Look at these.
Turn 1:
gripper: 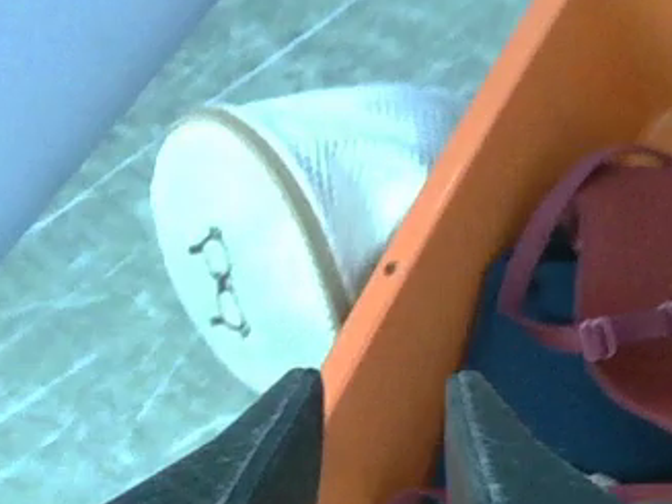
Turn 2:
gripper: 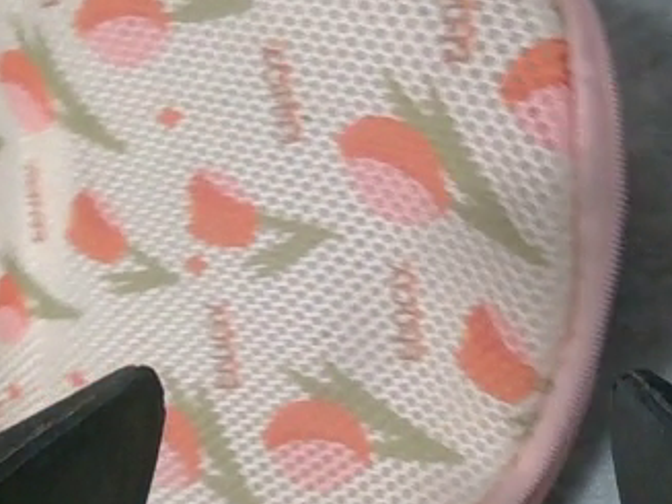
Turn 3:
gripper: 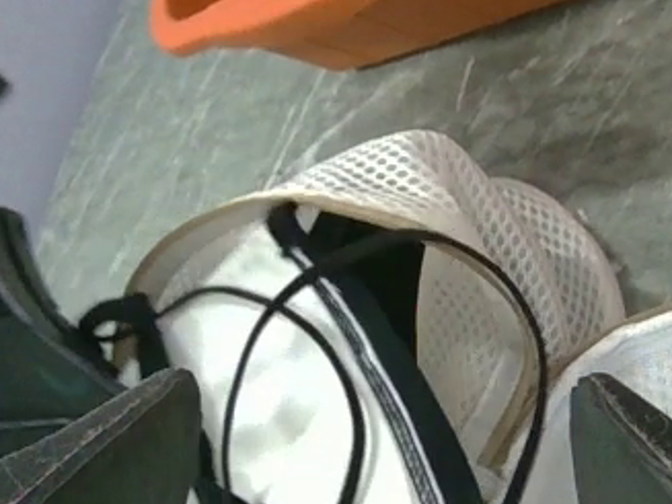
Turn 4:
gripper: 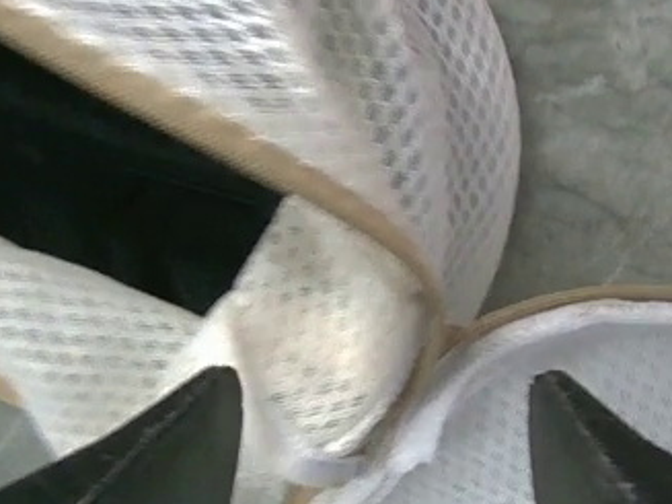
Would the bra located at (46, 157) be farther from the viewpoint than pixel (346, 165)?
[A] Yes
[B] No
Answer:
A
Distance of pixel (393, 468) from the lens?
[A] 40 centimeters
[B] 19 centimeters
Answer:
B
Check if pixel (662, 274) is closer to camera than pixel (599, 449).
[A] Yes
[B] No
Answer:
B
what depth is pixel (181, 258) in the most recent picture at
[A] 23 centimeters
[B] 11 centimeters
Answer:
A
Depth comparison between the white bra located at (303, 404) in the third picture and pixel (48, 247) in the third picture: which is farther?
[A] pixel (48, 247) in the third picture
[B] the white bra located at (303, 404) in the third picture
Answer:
A
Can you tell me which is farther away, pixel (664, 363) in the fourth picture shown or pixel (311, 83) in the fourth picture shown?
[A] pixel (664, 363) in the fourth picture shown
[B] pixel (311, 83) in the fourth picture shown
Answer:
A
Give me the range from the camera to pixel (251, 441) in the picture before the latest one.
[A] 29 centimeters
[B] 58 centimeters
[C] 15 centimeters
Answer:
A
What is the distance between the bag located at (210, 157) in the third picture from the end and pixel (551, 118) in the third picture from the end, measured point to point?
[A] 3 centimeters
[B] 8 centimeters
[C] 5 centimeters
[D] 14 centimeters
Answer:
B
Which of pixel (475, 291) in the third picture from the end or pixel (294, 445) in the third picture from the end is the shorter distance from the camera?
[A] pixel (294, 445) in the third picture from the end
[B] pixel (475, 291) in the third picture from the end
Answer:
B
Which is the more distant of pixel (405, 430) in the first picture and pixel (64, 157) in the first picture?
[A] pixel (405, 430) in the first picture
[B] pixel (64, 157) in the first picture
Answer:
B
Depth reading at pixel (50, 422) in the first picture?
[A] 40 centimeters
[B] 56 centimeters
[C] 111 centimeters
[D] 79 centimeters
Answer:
B
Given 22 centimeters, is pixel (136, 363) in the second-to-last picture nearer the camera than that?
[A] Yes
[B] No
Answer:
B
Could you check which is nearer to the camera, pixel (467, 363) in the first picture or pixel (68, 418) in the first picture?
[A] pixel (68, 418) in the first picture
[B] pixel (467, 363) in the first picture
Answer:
B
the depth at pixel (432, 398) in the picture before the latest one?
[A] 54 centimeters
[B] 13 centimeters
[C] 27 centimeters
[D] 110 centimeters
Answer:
C
